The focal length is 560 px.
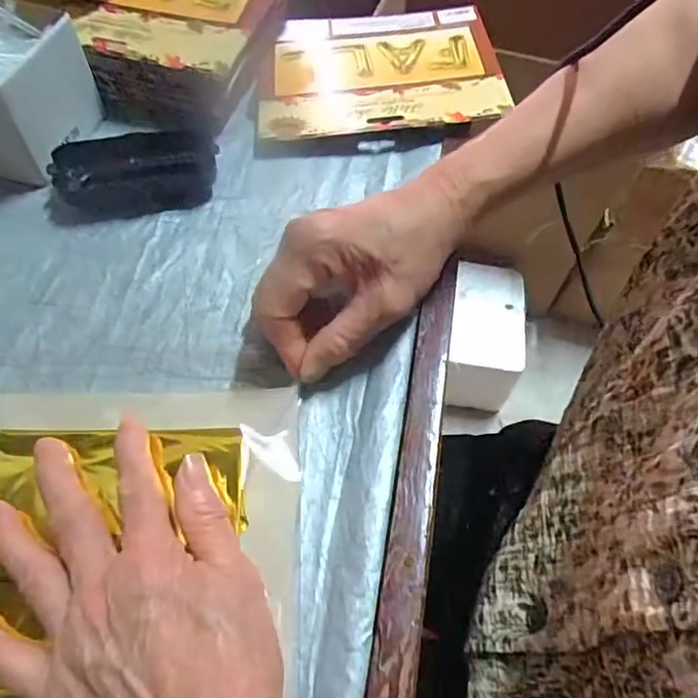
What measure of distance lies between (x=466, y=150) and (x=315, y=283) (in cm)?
12.6

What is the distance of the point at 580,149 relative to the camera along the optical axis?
0.33 metres

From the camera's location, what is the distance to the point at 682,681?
0.572 ft

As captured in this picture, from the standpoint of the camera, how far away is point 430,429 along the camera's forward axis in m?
0.30

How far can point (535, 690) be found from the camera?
258 millimetres

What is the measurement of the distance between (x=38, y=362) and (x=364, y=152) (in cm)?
27.4

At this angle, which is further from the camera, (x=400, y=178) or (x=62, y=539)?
(x=400, y=178)

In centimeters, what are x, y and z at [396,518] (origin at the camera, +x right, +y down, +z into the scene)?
(2.4, 8.5, 28.0)

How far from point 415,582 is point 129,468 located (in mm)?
152

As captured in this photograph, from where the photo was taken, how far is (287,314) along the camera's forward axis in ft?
0.96

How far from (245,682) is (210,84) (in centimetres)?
38.8

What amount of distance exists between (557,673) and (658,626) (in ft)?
0.28

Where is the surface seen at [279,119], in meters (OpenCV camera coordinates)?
(-0.054, -0.178, 0.433)

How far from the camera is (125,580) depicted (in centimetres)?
23.8

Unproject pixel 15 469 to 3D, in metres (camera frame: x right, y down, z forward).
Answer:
(-0.176, 0.063, 0.294)

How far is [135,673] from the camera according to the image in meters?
0.22

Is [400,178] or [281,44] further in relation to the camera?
[281,44]

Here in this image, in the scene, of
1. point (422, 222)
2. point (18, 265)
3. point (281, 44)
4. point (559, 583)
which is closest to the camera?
point (559, 583)

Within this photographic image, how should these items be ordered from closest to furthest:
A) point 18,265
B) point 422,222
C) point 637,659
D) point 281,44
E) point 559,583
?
point 637,659 → point 559,583 → point 422,222 → point 18,265 → point 281,44

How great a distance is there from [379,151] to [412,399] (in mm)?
217

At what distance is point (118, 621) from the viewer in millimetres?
229

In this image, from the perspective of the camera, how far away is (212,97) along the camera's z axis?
0.43m

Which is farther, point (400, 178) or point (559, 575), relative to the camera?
point (400, 178)
